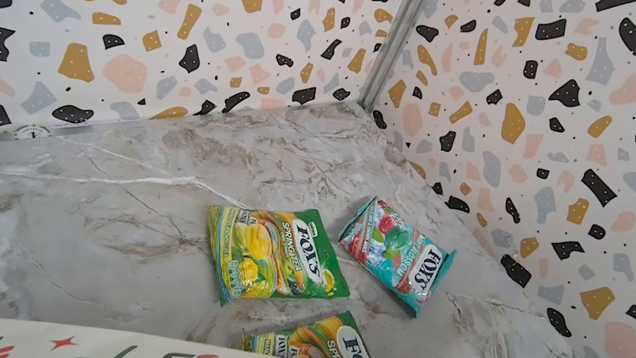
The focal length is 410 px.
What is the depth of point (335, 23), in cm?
73.5
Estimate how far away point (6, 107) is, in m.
0.52
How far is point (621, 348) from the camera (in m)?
0.64
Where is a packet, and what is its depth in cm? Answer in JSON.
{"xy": [272, 249], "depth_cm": 50.4}
